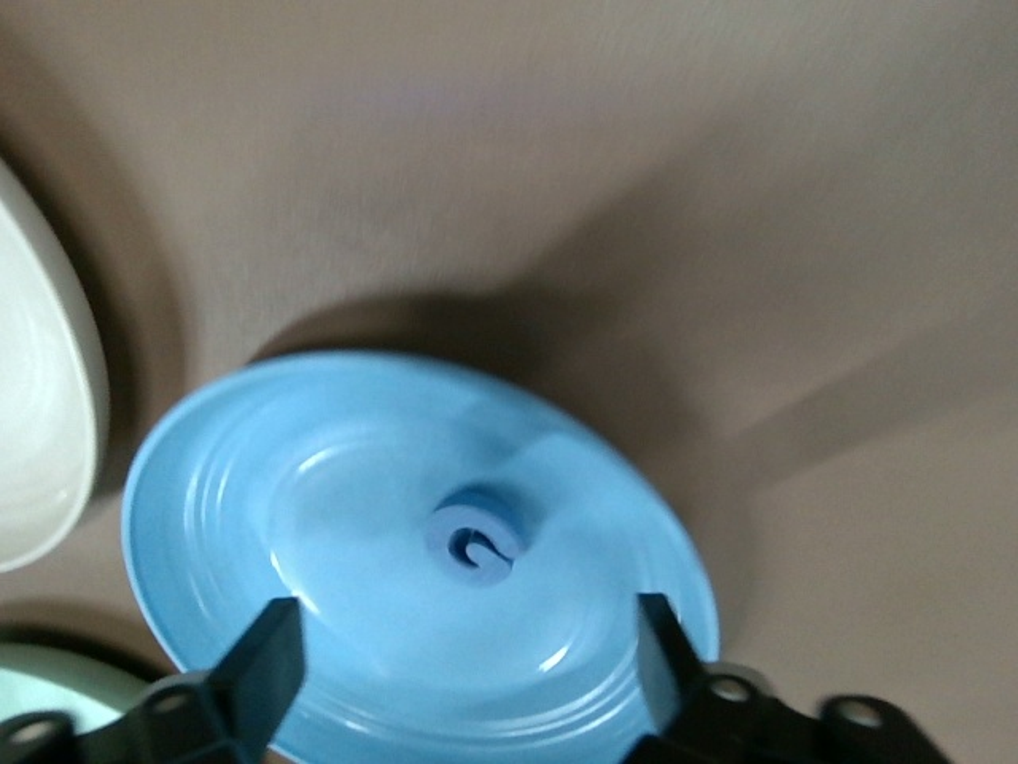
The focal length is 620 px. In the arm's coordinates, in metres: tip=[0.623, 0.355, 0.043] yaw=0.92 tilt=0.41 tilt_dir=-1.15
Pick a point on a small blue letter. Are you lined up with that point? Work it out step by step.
Small blue letter: pixel (474, 538)
Going straight down, the gripper lands at: (496, 536)
Error right in the picture ≈ -0.007 m
Error up in the picture ≈ -0.003 m
Picture right, in the arm's axes = (cos(yaw), sin(yaw)) = (cos(0.92), sin(0.92)) = (0.606, 0.796)
Picture up, in the arm's axes = (-sin(yaw), cos(yaw)) = (-0.796, 0.606)
Move = error right × picture right + error up × picture up = -0.007 × (0.606, 0.796) + (-0.003) × (-0.796, 0.606) = (-0.002, -0.007) m
Target = tip + move = (0.623, 0.355) + (-0.002, -0.007) = (0.621, 0.348) m
Distance to move = √((-0.002)² + (-0.007)²) = 0.007 m
Lined up (within 0.02 m)? 0.007 < 0.02, so yes
